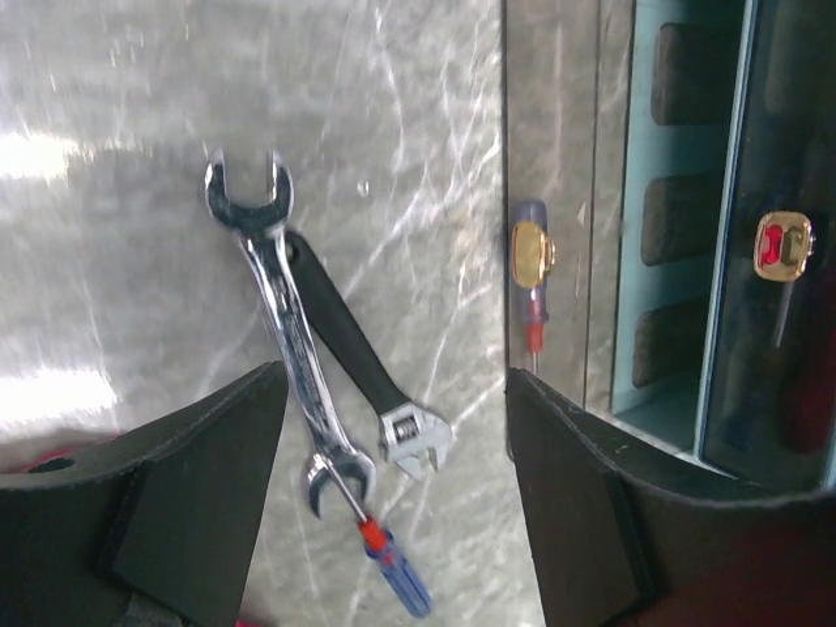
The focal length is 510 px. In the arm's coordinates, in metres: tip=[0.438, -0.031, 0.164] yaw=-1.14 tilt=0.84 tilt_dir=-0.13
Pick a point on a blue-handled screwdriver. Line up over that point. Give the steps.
Blue-handled screwdriver: at (382, 547)
Going straight down, the gripper lands at: (268, 302)
Error right in the image ~ 0.065 m
Error up in the image ~ -0.170 m
Image right, in the arm's axes = (cos(yaw), sin(yaw)) = (cos(-1.14), sin(-1.14)) = (0.418, -0.909)
Image up, in the arm's axes = (-sin(yaw), cos(yaw)) = (0.909, 0.418)
Move = error right * image right + error up * image up = 0.065 * (0.418, -0.909) + (-0.170) * (0.909, 0.418) = (-0.127, -0.130) m
Goal = tip + move = (0.438, -0.031) + (-0.127, -0.130) = (0.311, -0.161) m
Length of the move = sqrt((-0.127)**2 + (-0.130)**2) = 0.182 m
Lined up already (within 0.02 m)? 0.182 >= 0.02, so no
